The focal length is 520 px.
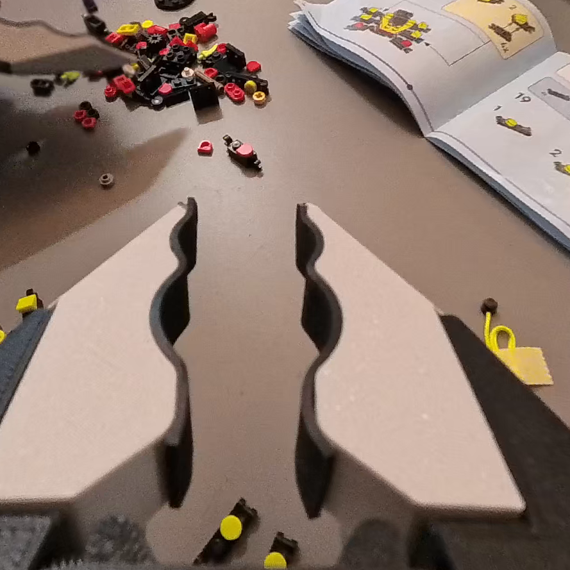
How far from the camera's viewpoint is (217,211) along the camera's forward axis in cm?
27.2

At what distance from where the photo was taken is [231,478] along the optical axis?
21.1cm

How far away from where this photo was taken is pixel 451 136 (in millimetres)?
277

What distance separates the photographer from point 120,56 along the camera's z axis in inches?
10.36

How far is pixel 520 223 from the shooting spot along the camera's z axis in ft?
0.845
